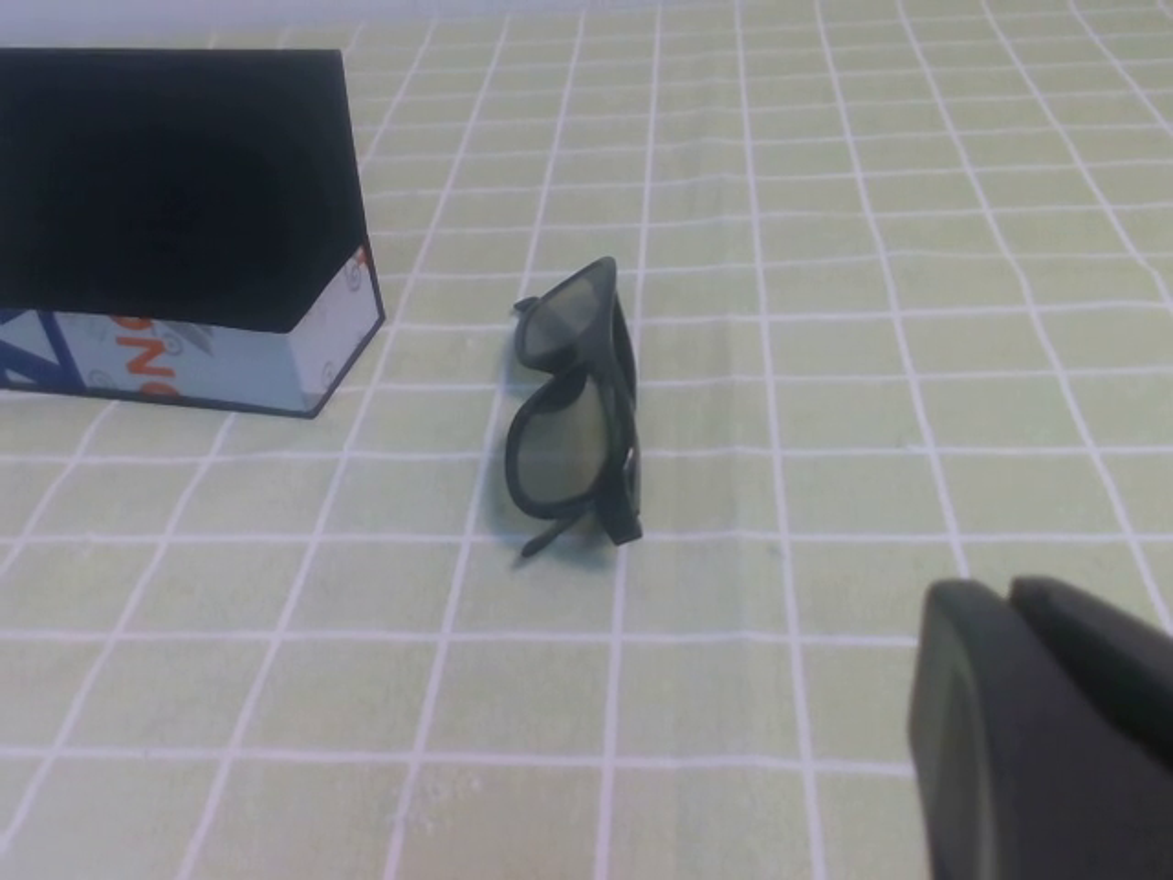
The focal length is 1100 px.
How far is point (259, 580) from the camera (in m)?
0.329
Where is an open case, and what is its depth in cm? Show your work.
Position in the image: (184, 231)
Opposite edges: (192, 52), (192, 404)
Size in the image = 404 - 52 = 352 px
True size ~ 12.2 cm
Depth = focal length * true size / size in the image = 1100 * 12.2 / 352 = 38.1 cm
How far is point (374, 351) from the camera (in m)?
0.418
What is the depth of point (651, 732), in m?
0.282
